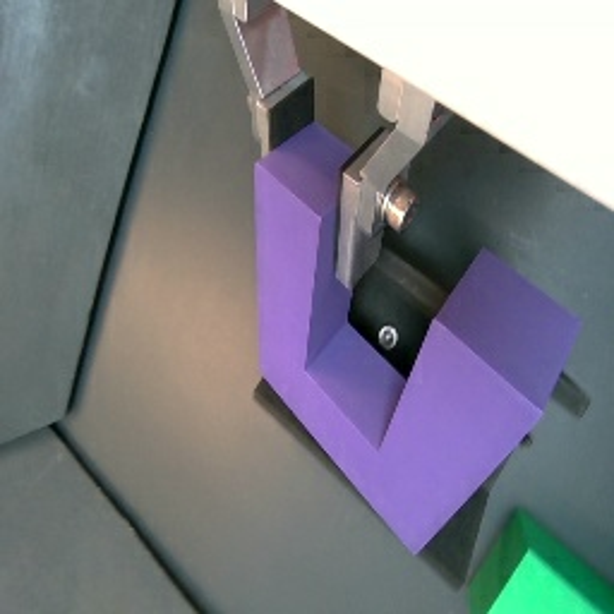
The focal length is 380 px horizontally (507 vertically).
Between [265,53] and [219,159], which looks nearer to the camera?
[265,53]

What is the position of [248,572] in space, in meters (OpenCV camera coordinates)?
(-0.036, 0.136, 0.254)

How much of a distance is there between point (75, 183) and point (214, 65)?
0.112 meters

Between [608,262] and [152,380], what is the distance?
0.275 meters

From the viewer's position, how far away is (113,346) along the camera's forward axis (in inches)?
11.23

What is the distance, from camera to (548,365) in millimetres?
94

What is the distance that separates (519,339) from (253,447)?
0.184 metres

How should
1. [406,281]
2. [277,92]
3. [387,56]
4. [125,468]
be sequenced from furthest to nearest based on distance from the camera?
1. [125,468]
2. [406,281]
3. [277,92]
4. [387,56]

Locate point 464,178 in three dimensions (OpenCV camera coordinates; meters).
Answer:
(0.083, -0.048, 0.188)

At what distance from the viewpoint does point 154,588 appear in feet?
0.880

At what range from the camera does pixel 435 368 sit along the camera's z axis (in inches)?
4.19

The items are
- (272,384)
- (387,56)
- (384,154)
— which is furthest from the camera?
(272,384)

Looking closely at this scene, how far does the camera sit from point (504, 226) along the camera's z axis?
18.3cm

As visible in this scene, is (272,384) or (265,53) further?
(272,384)

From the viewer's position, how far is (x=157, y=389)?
0.272 m

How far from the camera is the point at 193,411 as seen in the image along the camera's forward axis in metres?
0.262

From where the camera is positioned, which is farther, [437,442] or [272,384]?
[272,384]

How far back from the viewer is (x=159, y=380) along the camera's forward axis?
27.1 cm

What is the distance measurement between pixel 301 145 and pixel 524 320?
0.083 meters

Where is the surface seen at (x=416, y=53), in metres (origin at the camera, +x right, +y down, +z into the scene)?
(0.022, -0.037, 0.072)

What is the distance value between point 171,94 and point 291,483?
0.680 ft

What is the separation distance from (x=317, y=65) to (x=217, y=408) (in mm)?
174

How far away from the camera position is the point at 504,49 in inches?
2.37
